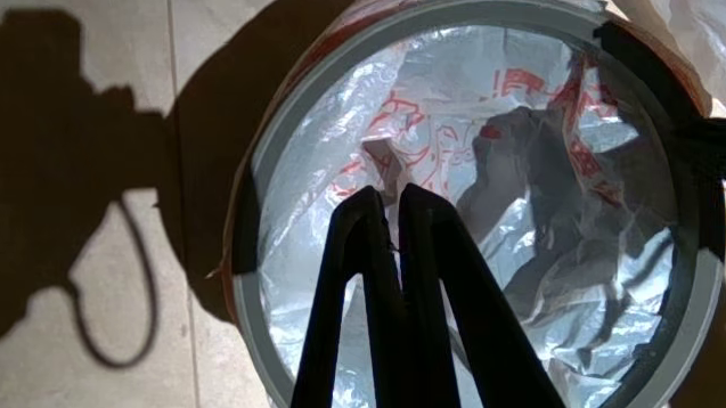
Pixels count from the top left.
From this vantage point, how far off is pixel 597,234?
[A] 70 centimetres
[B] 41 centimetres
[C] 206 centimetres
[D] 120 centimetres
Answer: B
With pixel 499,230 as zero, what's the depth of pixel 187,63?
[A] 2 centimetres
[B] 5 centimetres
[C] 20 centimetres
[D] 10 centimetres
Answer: C
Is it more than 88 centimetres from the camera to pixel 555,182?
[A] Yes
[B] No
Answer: B
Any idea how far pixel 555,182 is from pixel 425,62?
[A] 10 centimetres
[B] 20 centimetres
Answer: A
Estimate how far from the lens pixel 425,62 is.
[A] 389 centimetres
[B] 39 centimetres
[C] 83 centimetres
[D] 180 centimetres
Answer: B
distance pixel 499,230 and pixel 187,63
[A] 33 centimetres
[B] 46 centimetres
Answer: A
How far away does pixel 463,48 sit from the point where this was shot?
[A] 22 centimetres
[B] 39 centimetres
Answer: B
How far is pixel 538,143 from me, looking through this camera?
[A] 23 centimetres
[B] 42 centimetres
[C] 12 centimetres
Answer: B
